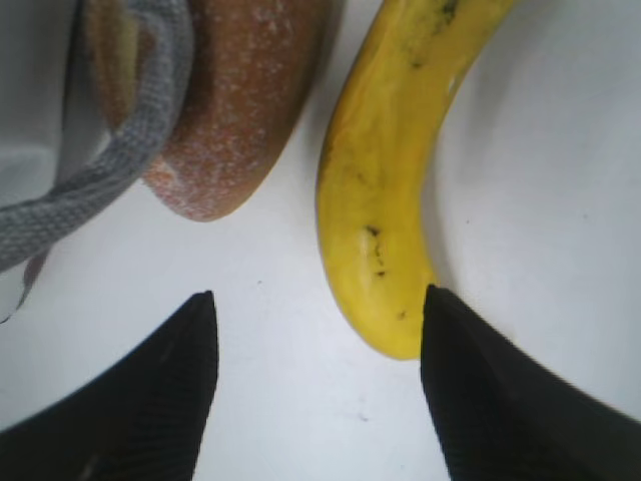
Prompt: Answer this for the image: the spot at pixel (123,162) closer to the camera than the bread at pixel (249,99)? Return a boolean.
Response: true

